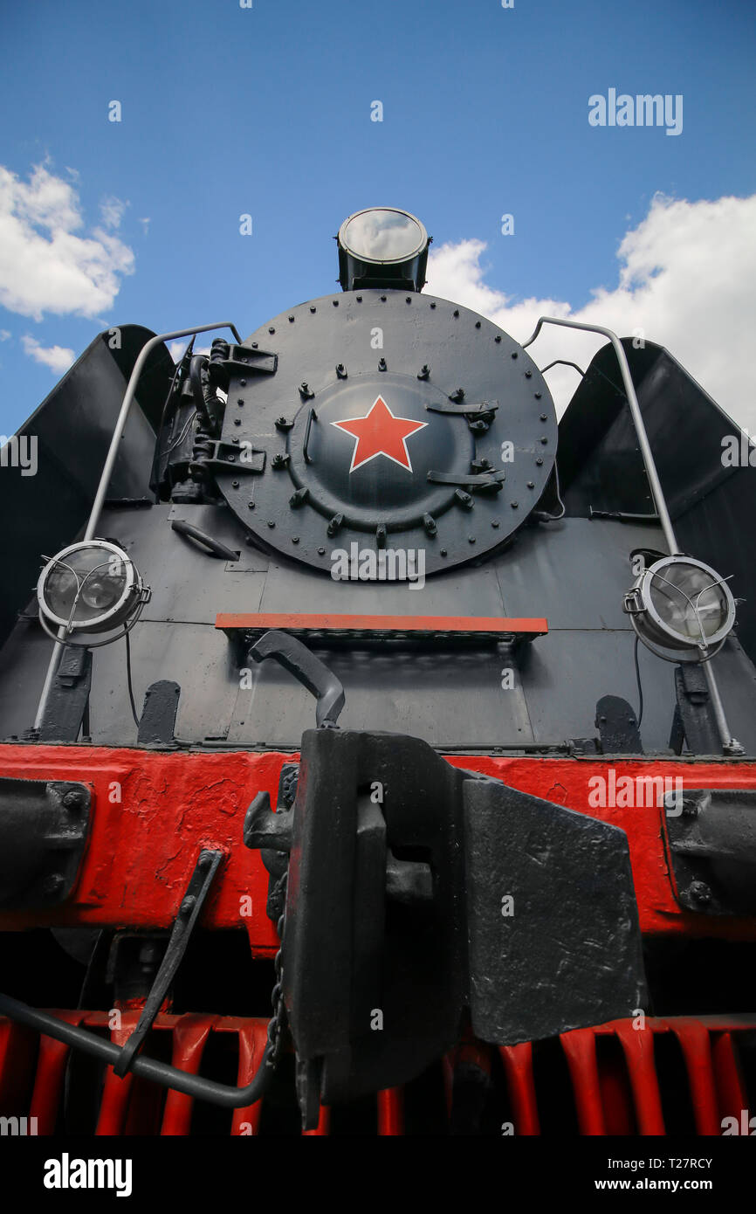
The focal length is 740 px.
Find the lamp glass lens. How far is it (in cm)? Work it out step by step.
Pixel: (690, 601)
Edges: (658, 570), (718, 631)
Span in the image = √((718 - 658)² + (631 - 570)²) = 86 px
Real span ≈ 26.9 cm
Depth = focal length × real span / span in the image = 740 × 26.9 / 86 = 231.5 cm
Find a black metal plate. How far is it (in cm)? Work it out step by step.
Pixel: (407, 400)
Edges: (224, 436), (554, 424)
Span in the image = √((554 - 224)² + (436 - 424)²) = 330 px
Real span ≈ 151.8 cm
Depth = focal length × real span / span in the image = 740 × 151.8 / 330 = 340.4 cm
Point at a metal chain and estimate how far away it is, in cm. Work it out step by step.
Pixel: (278, 986)
Edges: (273, 1066), (285, 872)
Span in the image = √((285 - 273)² + (1066 - 872)²) = 194 px
Real span ≈ 38.4 cm
Depth = focal length × real span / span in the image = 740 × 38.4 / 194 = 146.5 cm
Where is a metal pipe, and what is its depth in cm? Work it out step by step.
Pixel: (658, 498)
Edges: (593, 327), (742, 753)
Span in the image = √((742 - 593)² + (753 - 327)²) = 451 px
Real span ≈ 176.8 cm
Depth = focal length × real span / span in the image = 740 × 176.8 / 451 = 290.1 cm
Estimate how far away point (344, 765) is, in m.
1.304
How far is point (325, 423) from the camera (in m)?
3.340
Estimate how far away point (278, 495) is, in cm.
324.1
